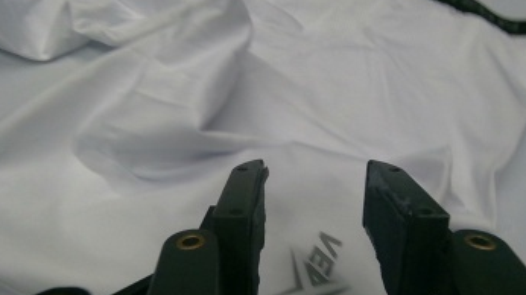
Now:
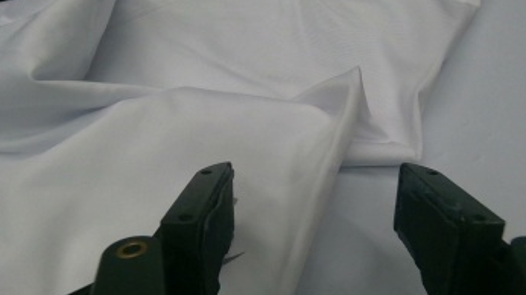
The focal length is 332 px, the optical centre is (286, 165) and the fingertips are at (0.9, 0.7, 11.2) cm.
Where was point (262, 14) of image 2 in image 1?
[353, 81]
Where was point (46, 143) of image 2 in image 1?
[182, 176]
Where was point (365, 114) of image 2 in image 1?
[449, 186]
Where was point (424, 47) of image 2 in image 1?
[497, 130]
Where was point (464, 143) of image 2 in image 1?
out of view
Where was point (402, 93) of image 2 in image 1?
[476, 169]
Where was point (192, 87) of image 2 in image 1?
[299, 142]
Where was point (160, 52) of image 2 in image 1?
[268, 105]
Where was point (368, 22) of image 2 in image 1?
[446, 99]
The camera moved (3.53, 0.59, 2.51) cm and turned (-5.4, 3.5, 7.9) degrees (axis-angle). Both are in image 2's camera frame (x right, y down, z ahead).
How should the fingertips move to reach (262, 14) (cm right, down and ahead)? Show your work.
Match in image 1: (353, 81)
Lens distortion: small
Corrected for the turn = (353, 81) rotated by (5.4, -3.5, -7.9) degrees = (319, 41)
Shift in x = 319 − 262 = 57 px
Pixels from centre = 319 − 286 = 33 px
Depth = (focal length × move right − pixels from centre × move ahead) ÷ shift = (332 × 3.53 − 33 × 2.51) ÷ 57 = (1171.96 − 82.83) ÷ 57 = 1089.13 ÷ 57 = 19.1 cm
Right of the camera = (x − centre x) × depth ÷ focal length = (262 − 286) × 19.1 ÷ 332 = -1.4 cm
Down from the camera = (y − centre y) × depth ÷ focal length = (14 − 165) × 19.1 ÷ 332 = -8.7 cm
From the fingertips = (right, down, depth) − fingertips = (-1.4, -8.7, 19.1) − (0.9, 0.7, 11.2) = (-2.3, -9.4, 7.9) cm
Between the fingers? no
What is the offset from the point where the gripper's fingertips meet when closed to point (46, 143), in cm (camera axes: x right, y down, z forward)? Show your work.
Match in image 1: (182, 176)
Lens distortion: small
Corrected for the turn = (182, 176) rotated by (5.4, -3.5, -7.9) degrees = (160, 161)
Shift in x = 160 − 46 = 114 px
Pixels from centre = 160 − 286 = -126 px
Depth = (focal length × move right − pixels from centre × move ahead) ÷ shift = (332 × 3.53 − (-126) × 2.51) ÷ 114 = (1171.96 − (-316.26)) ÷ 114 = 1488.22 ÷ 114 = 13.1 cm
Right of the camera = (x − centre x) × depth ÷ focal length = (46 − 286) × 13.1 ÷ 332 = -9.5 cm
Down from the camera = (y − centre y) × depth ÷ focal length = (143 − 165) × 13.1 ÷ 332 = -0.9 cm
From the fingertips = (right, down, depth) − fingertips = (-9.5, -0.9, 13.1) − (0.9, 0.7, 11.2) = (-10.4, -1.6, 1.9) cm
Between the fingers? no
